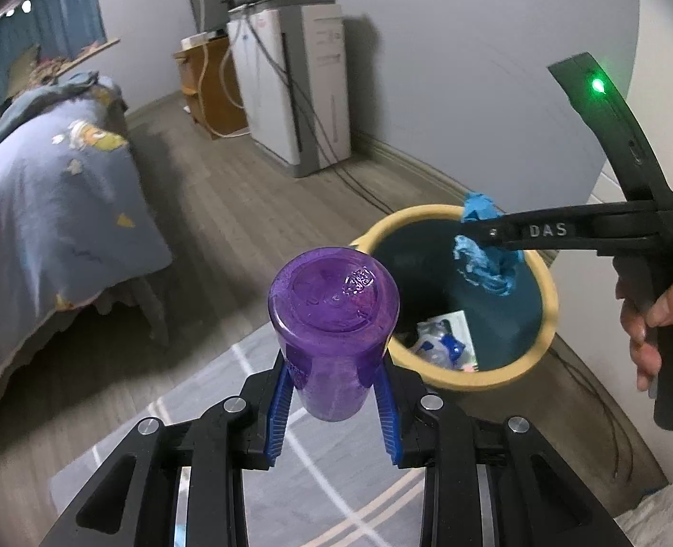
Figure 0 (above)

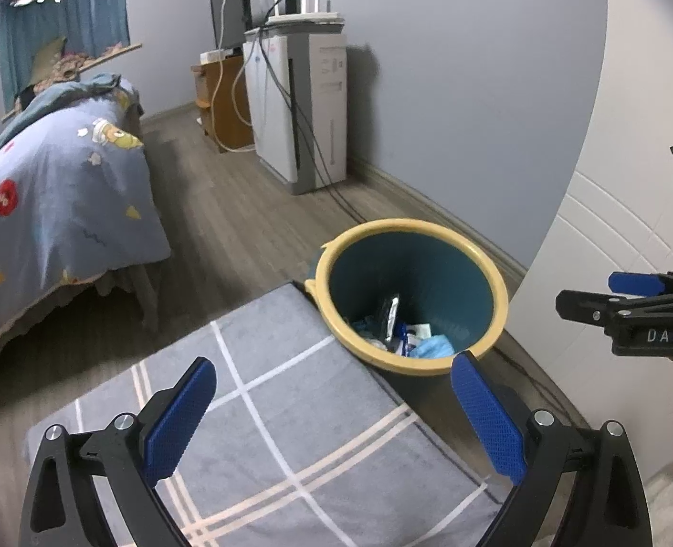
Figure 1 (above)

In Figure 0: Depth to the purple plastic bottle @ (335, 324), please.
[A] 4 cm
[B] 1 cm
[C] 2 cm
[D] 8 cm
D
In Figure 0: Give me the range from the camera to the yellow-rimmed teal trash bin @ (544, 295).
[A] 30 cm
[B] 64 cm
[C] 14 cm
A
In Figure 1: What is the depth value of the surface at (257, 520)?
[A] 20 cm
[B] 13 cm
A
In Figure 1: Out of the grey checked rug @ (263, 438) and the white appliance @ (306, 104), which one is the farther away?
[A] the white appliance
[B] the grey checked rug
A
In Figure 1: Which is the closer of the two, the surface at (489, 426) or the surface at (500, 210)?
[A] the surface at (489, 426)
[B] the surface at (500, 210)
A
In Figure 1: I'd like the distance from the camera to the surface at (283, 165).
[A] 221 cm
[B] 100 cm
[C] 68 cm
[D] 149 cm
B
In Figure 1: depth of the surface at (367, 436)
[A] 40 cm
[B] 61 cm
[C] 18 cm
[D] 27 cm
D
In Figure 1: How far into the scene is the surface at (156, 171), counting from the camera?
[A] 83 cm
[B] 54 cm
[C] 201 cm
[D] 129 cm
D
